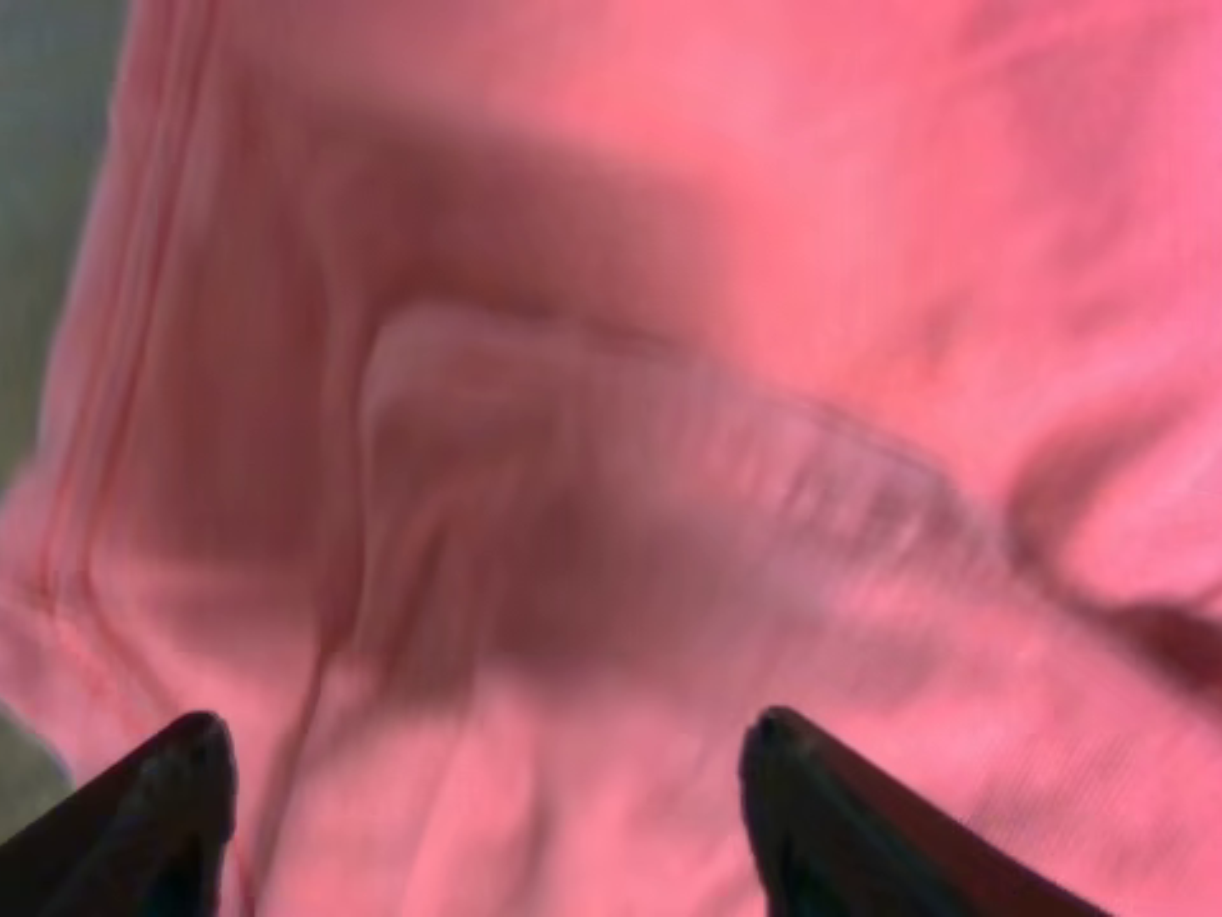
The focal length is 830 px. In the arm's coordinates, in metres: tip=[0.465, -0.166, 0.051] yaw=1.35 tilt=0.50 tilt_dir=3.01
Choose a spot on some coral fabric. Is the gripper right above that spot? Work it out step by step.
Coral fabric: at (673, 373)
Going straight down, the gripper lands at: (499, 653)
Offset right in the image ≈ 0.031 m
Offset up in the image ≈ 0.052 m
Image right, in the arm's axes = (cos(yaw), sin(yaw)) = (cos(1.35), sin(1.35)) = (0.219, 0.976)
Image up, in the arm's axes = (-sin(yaw), cos(yaw)) = (-0.976, 0.219)
Move = offset right × image right + offset up × image up = 0.031 × (0.219, 0.976) + 0.052 × (-0.976, 0.219) = (-0.044, 0.042) m
Goal = tip + move = (0.465, -0.166) + (-0.044, 0.042) = (0.421, -0.124) m
Distance to move = √((-0.044)² + 0.042²) = 0.061 m
Lined up (within 0.02 m)? 0.061 ≥ 0.02, so no
